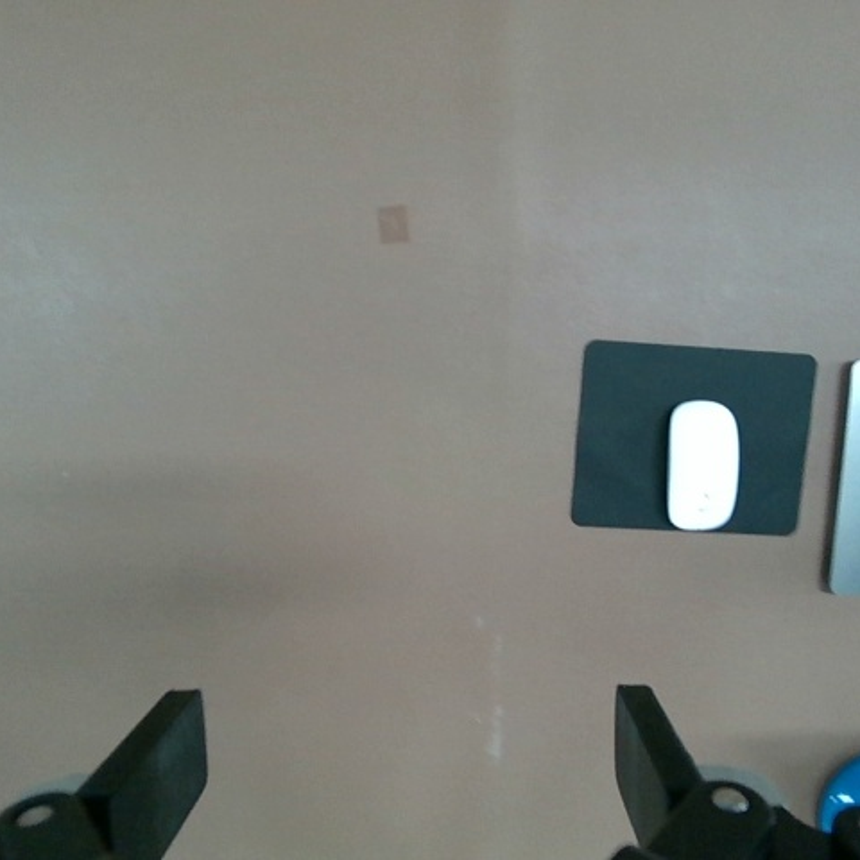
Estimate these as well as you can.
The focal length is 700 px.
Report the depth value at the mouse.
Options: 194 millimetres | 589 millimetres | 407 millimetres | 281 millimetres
589 millimetres
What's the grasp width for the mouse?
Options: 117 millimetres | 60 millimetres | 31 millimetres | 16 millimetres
60 millimetres
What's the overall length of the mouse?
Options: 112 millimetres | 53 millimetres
112 millimetres
